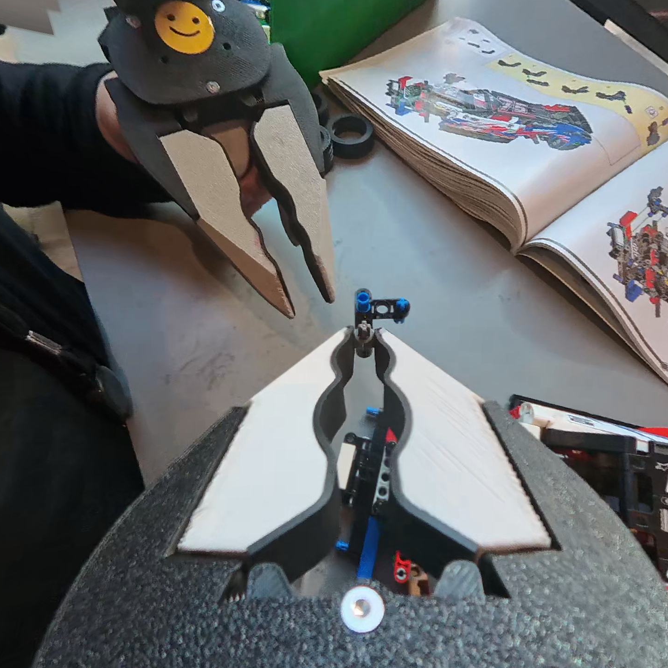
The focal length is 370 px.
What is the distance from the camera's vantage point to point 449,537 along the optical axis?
6.0cm

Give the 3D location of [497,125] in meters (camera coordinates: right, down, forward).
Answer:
(0.140, -0.172, 0.322)

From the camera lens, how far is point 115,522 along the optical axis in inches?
8.96

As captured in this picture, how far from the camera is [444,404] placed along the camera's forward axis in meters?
0.092

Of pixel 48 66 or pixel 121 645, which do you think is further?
pixel 48 66

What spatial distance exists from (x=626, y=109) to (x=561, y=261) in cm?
15.2

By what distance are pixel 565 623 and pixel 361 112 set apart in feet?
1.292

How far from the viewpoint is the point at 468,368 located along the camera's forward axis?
250 mm

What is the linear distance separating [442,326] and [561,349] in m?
0.085

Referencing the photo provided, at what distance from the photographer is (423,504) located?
66 millimetres

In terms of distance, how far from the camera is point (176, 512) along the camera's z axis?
69mm

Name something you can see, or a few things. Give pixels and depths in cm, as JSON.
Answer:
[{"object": "open instruction book", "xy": [547, 175], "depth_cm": 27.7}]

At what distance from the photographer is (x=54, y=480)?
206mm

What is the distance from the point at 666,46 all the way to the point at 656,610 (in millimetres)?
588

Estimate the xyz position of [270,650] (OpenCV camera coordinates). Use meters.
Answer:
(-0.008, 0.040, 0.044)

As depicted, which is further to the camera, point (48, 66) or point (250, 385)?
point (48, 66)

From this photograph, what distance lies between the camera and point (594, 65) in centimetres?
39.5
